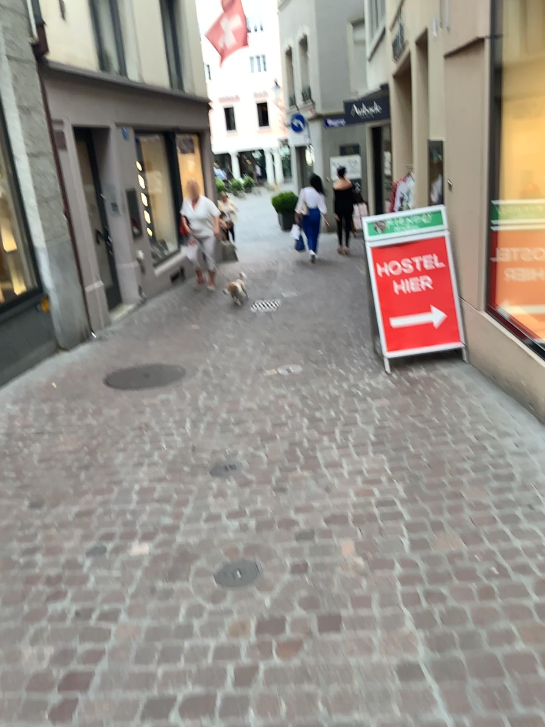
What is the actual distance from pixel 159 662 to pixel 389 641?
0.76 meters

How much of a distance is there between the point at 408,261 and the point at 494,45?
1534 mm

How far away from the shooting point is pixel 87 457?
11.9ft

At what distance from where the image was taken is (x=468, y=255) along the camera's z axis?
4363 millimetres

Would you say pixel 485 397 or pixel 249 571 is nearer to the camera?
pixel 249 571

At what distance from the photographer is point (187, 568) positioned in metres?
2.49

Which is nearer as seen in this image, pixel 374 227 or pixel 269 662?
pixel 269 662

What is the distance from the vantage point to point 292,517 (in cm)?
277

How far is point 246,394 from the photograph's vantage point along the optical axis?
4.45m

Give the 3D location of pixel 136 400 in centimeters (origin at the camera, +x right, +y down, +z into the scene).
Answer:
(-101, 34, 455)

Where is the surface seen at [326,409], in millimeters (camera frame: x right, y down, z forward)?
(364, 352, 4004)

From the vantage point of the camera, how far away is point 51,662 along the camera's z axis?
2045 millimetres

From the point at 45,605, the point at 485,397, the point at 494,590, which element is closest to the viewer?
the point at 494,590

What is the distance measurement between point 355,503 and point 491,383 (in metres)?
1.75

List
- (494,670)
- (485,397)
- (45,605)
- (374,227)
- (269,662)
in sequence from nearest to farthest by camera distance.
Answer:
(494,670) → (269,662) → (45,605) → (485,397) → (374,227)

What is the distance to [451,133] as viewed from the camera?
13.8ft

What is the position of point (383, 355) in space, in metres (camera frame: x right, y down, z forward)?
(0.87, 0.00, 4.74)

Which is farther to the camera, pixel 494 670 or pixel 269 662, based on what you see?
pixel 269 662

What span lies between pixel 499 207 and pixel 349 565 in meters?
3.27

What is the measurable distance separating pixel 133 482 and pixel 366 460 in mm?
1249

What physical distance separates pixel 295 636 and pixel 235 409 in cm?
224

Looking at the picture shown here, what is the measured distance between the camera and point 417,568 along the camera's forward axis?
2309mm

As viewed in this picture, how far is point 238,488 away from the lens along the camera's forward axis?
3.09 m
